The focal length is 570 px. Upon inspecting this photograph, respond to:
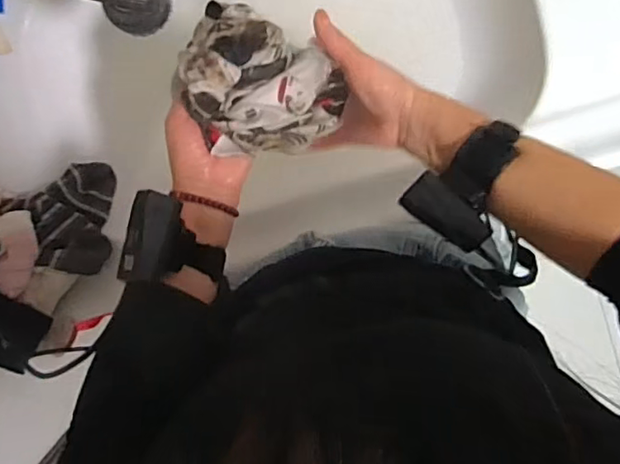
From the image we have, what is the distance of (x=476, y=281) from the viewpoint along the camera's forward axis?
1.559 ft

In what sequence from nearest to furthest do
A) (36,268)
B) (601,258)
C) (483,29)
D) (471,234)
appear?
(601,258) < (471,234) < (36,268) < (483,29)

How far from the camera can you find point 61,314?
1.919 ft

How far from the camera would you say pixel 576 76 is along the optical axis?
0.586 m

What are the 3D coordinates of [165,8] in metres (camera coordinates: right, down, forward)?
(-0.108, -0.166, 0.409)

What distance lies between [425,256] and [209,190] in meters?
0.189

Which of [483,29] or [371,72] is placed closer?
[371,72]

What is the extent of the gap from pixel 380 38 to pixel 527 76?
0.181 m

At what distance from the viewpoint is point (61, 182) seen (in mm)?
594

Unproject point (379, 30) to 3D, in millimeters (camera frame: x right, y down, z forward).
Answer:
(84, -246, 692)

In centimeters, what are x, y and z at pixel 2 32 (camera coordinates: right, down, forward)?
(-33.1, -21.5, 58.3)

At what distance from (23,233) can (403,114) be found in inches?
15.10

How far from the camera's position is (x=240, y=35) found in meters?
0.427

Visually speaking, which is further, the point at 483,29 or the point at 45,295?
the point at 483,29

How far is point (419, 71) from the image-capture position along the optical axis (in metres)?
0.706

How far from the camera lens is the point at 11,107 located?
0.612 m

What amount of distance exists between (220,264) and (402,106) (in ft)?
0.654

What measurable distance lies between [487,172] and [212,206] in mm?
219

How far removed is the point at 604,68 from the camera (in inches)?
22.87

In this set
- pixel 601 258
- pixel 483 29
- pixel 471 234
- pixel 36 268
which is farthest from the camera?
pixel 483 29

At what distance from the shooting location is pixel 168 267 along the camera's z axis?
1.428ft

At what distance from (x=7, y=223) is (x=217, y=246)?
9.28 inches

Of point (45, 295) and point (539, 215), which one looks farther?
point (45, 295)
